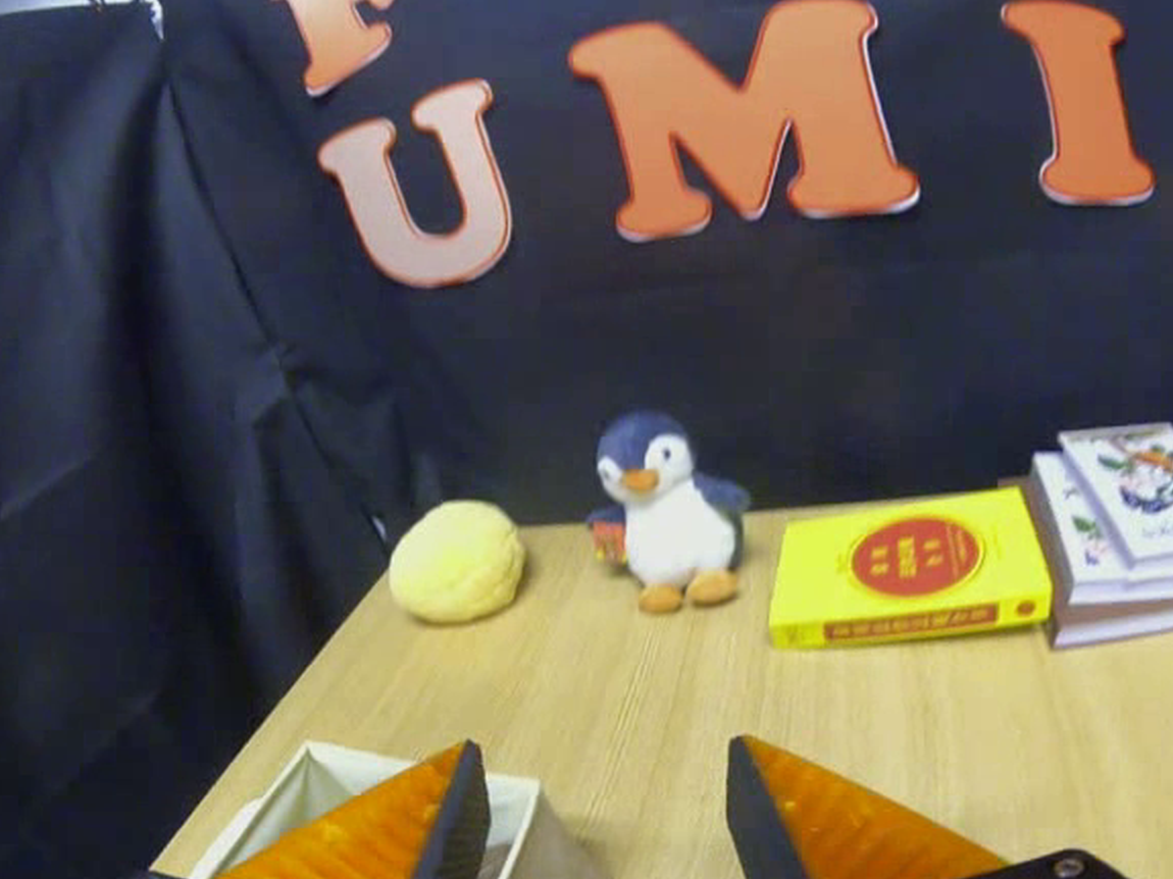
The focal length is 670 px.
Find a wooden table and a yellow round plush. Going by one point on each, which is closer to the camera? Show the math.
Wooden table: at (1106, 759), depth ≈ 37.0 cm
Yellow round plush: at (457, 561), depth ≈ 74.8 cm
Comparison: 37.0 < 74.8
Closer: wooden table
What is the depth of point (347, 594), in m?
1.26
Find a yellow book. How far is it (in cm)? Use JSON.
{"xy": [906, 570], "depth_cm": 59.5}
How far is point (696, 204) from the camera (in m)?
0.74
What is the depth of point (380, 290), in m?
0.98
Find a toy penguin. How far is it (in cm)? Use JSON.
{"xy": [668, 512], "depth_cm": 70.9}
